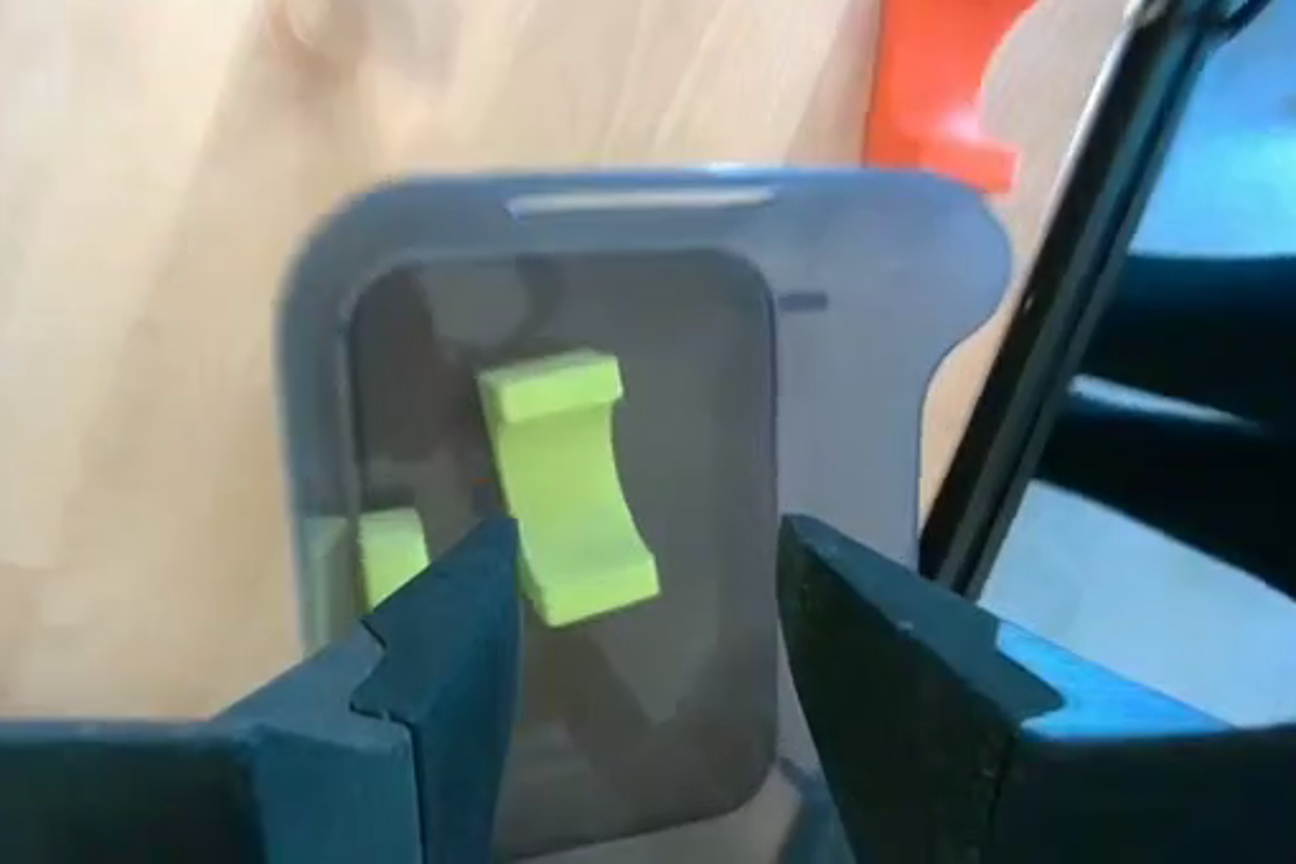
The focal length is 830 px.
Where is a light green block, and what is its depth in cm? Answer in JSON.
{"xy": [550, 395], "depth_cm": 19.6}
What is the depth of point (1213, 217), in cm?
77.2
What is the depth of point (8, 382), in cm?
19.2
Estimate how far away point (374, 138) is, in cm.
20.3
